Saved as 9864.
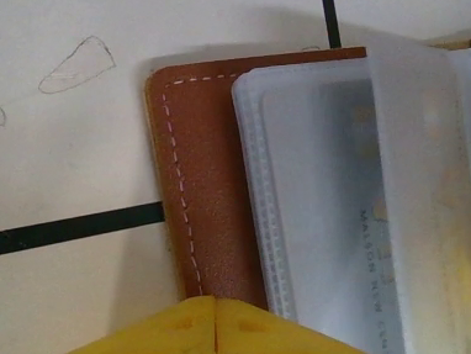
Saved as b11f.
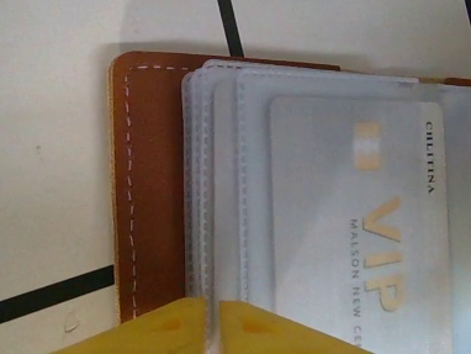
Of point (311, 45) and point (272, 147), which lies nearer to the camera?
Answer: point (272, 147)
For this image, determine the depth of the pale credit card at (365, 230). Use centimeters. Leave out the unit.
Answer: 11.3
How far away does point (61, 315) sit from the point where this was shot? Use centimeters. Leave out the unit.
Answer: 9.2
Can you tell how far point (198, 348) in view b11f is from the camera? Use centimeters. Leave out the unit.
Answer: 7.3
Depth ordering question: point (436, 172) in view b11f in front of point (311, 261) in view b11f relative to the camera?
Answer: no
